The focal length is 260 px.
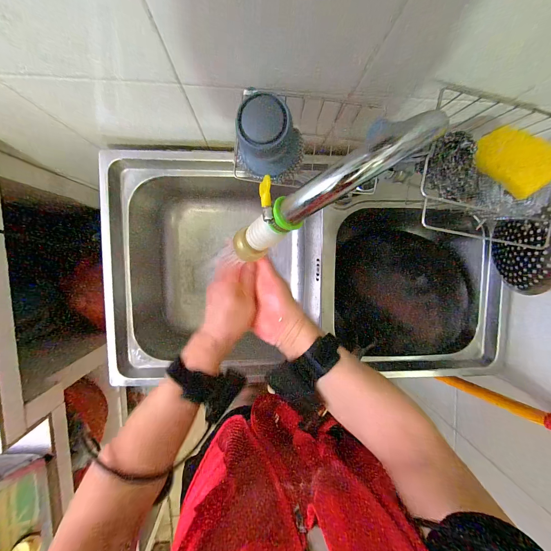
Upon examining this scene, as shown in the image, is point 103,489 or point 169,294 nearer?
point 103,489

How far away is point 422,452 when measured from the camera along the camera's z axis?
27.0cm

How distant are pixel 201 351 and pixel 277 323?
98 mm

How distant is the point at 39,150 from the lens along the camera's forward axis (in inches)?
21.55

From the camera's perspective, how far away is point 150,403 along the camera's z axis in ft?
0.965

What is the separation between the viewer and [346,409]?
0.315 metres

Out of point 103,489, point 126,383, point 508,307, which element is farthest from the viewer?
point 508,307

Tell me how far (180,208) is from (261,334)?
0.396 m

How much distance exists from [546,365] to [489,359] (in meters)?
0.085

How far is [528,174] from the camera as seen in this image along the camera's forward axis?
0.975 feet

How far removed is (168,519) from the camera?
277 millimetres

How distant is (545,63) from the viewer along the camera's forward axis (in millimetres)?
316

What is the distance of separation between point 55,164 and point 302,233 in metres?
0.580

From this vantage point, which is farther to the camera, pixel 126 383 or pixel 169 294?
pixel 169 294

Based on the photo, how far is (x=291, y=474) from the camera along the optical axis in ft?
1.154

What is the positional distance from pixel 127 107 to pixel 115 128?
0.042 m

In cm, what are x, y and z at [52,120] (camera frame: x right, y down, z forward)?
(-46.7, -32.5, 54.8)

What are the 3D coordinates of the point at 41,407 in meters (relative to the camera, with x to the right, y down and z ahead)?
(-0.454, 0.256, 0.506)

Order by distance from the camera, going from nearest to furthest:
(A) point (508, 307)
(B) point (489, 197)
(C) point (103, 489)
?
(C) point (103, 489) < (B) point (489, 197) < (A) point (508, 307)

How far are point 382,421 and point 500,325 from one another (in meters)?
0.404

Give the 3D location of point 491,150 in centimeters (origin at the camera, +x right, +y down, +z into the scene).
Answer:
(26.8, -15.5, 32.3)

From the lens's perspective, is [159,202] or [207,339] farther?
[159,202]

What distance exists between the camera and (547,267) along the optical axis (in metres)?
0.383
